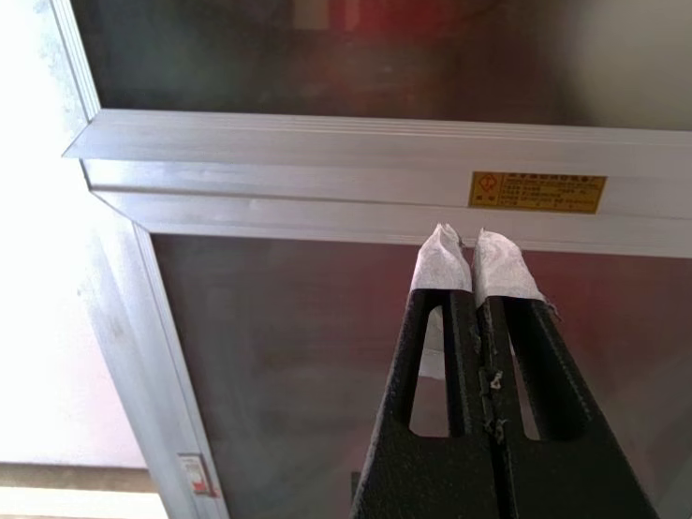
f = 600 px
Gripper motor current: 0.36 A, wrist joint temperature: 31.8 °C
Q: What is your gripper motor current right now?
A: 0.36 A
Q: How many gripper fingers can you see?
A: I can see two gripper fingers.
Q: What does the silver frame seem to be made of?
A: Metal, probably aluminium.
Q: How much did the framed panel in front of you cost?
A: I can't tell from the photo.
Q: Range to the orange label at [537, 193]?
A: 38.2 cm
